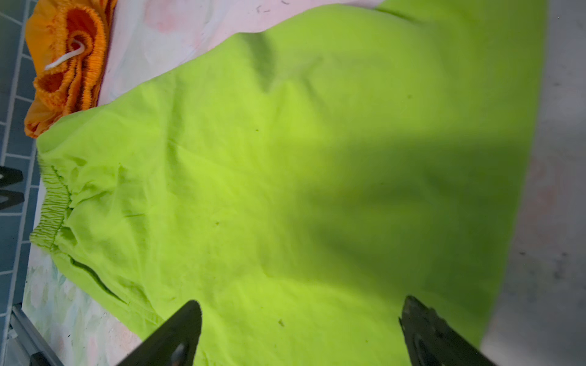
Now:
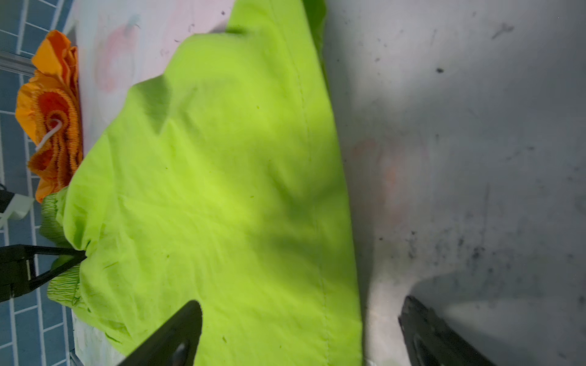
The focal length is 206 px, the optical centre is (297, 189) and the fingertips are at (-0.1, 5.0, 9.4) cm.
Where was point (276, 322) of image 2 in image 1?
[368, 316]
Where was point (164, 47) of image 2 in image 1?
[263, 5]
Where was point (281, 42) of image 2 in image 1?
[467, 40]
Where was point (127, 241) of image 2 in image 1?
[161, 194]
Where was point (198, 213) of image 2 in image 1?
[277, 186]
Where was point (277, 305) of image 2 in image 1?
[375, 299]
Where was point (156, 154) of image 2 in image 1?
[248, 112]
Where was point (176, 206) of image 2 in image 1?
[249, 172]
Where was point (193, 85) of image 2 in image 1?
[318, 54]
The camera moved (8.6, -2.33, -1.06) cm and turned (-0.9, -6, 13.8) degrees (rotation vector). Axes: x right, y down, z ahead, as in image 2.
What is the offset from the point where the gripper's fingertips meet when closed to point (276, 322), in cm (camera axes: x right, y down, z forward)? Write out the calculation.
Match in image 1: (368, 316)
Lens distortion: small
With the camera's turn undone = (368, 316) rotated by (0.9, 6, -13.8) degrees = (422, 294)
Parallax in x = 422 - 276 = 146 px
Pixels from centre = 422 - 297 = 125 px
Depth = (focal length * move right - pixels from centre * move ahead) / parallax = (206 * 8.6 - 125 * (-1.06)) / 146 = (1771.6 - (-132.5)) / 146 = 1904.1 / 146 = 13.0 cm
Right of the camera: about -1.4 cm
Down from the camera: about 7.9 cm
From the fingertips = (right, down, depth) - fingertips = (-1.4, 7.9, 13.0) - (-0.1, 5.0, 9.4) = (-1.3, 2.9, 3.6) cm
Is that point where the fingertips would close? no
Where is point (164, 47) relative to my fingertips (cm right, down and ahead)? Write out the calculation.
Match in image 1: (263, 5)
Lens distortion: small
With the camera's turn undone = (263, 5) rotated by (0.9, 6, -13.8) degrees = (242, 14)
Parallax in x = 242 - 164 = 78 px
Pixels from centre = 242 - 297 = -55 px
Depth = (focal length * move right - pixels from centre * move ahead) / parallax = (206 * 8.6 - (-55) * (-1.06)) / 78 = (1771.6 - 58.3) / 78 = 1713.3 / 78 = 22.0 cm
Right of the camera: about -14.3 cm
Down from the camera: about -14.2 cm
From the fingertips = (right, down, depth) - fingertips = (-14.3, -14.2, 22.0) - (-0.1, 5.0, 9.4) = (-14.2, -19.2, 12.6) cm
Is that point where the fingertips would close? no
